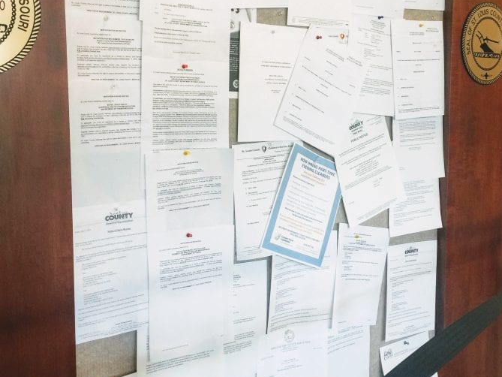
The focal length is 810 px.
Checking: how far is the blue-bordered flyer from my camera right now? Roughly is fine. Reply in plain English.
Answer:
I'd estimate 2.0 m.
What's the range from the camera to the bronze seal emblem at 485,43? Roughly is fine. Reply in plain English.
Answer:
About 2.2 m from the camera.
Quick check: how far is the bronze seal emblem at 485,43 from the blue-bordered flyer at 302,209? Roughly is fine. Reply in plain English.
Answer:
0.7 m or so.
Tell me the distance between the camera and the bulletin board at 121,348. Roughly is fine. Reply in plain English.
Answer:
1.8 m from the camera.
